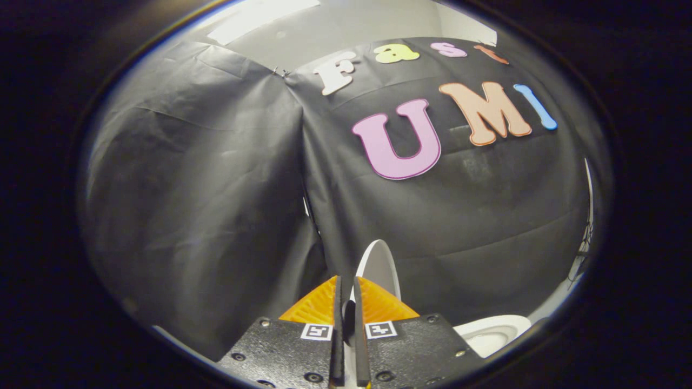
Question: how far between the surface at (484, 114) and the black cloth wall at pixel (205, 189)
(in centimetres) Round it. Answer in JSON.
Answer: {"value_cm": 92}

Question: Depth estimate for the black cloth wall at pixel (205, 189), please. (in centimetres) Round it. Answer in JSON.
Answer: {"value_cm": 33}

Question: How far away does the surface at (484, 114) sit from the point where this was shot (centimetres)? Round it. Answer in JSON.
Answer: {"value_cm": 41}

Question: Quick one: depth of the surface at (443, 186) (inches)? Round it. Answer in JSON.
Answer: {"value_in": 19}

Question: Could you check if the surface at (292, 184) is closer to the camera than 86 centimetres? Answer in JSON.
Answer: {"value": true}

